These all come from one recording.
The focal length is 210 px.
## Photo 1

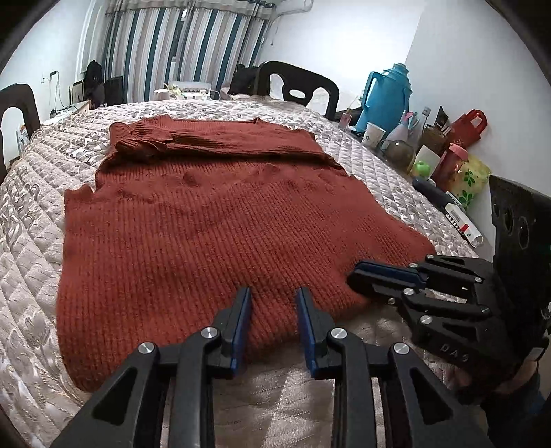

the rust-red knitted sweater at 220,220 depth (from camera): 16 centimeters
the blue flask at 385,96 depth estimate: 56 centimeters
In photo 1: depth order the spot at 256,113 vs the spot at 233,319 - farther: the spot at 256,113
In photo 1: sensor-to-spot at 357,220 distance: 20 centimeters
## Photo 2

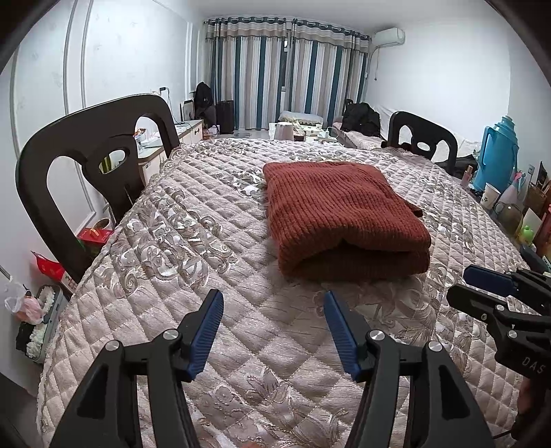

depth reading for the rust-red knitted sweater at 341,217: 16 centimeters
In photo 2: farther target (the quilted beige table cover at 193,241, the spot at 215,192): the spot at 215,192
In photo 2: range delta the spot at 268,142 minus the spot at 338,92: -280 centimeters
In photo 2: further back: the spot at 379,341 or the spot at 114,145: the spot at 114,145
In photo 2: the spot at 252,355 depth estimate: 14 centimeters
